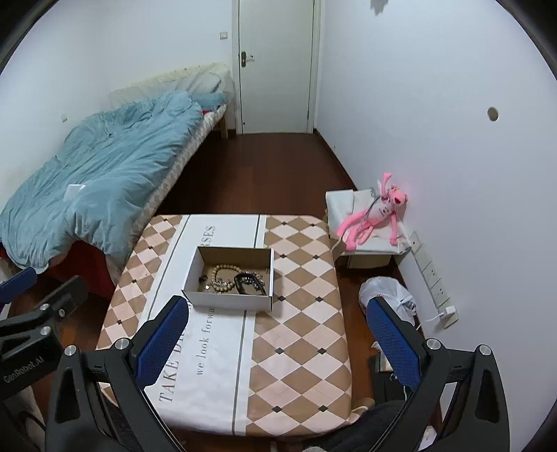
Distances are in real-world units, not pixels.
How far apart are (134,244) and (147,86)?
2.226 meters

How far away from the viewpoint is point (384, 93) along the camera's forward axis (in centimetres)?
85.2

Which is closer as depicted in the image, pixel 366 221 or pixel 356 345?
pixel 356 345

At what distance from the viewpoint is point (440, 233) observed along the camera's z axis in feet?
2.103

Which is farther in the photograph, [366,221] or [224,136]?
[224,136]

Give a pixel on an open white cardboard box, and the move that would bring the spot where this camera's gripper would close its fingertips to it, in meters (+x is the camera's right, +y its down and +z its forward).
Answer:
(229, 302), offset (-0.095, 0.097, 0.285)

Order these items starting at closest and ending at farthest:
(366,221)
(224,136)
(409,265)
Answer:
(409,265)
(366,221)
(224,136)

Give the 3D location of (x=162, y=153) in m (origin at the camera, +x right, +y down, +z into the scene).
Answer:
(-0.503, -0.367, 0.802)

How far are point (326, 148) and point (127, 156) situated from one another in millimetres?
1836

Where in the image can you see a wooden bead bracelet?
(226, 269)

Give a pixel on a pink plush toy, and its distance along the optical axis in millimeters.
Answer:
(376,215), 945 millimeters

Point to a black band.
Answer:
(250, 280)

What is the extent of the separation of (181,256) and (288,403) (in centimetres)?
44.2

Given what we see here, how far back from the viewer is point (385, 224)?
96.5cm

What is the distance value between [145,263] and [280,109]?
7.643 feet

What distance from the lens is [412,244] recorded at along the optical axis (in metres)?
0.832

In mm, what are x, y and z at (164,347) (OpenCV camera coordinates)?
(-50, 50, 77)

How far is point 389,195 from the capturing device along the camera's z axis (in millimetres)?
872

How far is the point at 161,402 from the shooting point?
10.96 inches

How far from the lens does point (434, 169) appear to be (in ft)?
2.098

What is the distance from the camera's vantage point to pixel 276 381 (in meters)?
0.335

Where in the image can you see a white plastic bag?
(386,295)

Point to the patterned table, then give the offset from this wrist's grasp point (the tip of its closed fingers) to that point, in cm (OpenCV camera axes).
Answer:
[303, 313], offset (5.6, 12.8, 31.0)
